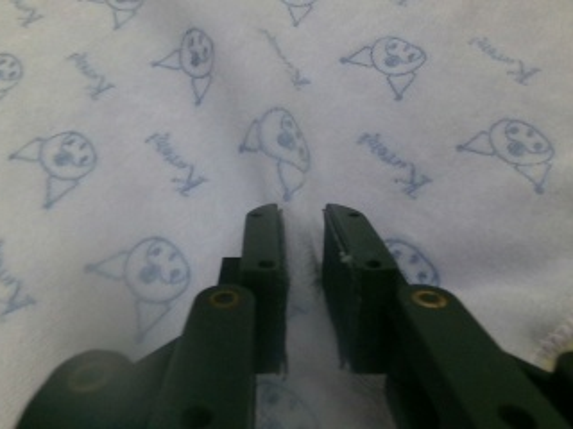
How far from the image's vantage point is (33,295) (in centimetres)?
9.5

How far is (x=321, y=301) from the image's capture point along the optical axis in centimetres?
9.4

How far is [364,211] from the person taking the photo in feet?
0.370

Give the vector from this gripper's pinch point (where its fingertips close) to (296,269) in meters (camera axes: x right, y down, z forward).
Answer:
(-0.001, 0.007, -0.016)

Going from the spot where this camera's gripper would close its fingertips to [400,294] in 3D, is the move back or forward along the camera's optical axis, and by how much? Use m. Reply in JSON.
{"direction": "back", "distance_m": 0.040}

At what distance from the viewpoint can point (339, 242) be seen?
0.287 feet

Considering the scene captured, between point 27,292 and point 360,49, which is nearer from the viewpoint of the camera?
point 27,292

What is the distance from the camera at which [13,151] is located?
0.421 feet

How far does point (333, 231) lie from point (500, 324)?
0.154 ft

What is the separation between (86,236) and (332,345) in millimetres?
71

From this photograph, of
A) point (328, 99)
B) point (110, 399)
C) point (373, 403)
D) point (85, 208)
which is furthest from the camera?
point (328, 99)

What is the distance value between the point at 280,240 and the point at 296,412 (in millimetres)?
38

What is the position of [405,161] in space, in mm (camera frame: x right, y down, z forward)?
(35, -16, 118)

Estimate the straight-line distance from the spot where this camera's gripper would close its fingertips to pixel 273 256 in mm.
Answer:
35

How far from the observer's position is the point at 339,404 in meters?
0.086

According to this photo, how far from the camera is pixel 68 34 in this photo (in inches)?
6.53

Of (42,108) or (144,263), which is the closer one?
(144,263)

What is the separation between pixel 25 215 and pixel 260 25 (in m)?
0.116

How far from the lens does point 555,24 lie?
0.147m

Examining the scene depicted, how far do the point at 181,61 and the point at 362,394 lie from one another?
0.138 m

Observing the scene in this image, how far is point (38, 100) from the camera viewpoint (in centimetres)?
14.4

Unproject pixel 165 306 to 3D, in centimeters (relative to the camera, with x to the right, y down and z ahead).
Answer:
(-3.0, 2.3, 9.5)

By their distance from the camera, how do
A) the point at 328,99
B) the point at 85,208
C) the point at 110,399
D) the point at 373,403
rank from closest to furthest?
1. the point at 110,399
2. the point at 373,403
3. the point at 85,208
4. the point at 328,99

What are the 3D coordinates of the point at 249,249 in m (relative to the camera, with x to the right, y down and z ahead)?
(-0.008, 0.007, 0.081)

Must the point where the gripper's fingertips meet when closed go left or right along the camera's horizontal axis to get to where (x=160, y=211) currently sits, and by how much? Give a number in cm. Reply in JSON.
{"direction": "left", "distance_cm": 3.9}

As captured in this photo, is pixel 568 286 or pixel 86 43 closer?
pixel 568 286
